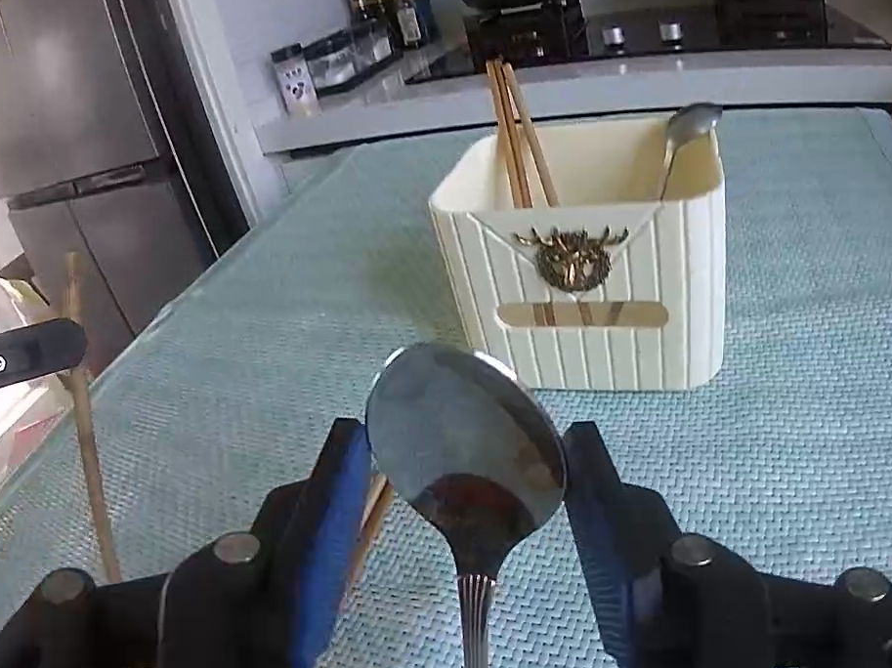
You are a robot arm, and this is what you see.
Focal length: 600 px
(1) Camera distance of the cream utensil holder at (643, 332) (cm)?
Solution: Approximately 31.6 cm.
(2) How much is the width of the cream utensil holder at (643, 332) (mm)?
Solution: About 151 mm, judging by the image.
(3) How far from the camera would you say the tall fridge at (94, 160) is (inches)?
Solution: About 41.4 in.
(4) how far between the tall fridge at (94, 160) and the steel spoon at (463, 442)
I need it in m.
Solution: They're about 1.239 m apart.
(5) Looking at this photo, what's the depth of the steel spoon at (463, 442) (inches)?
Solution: Depth: 4.1 in.
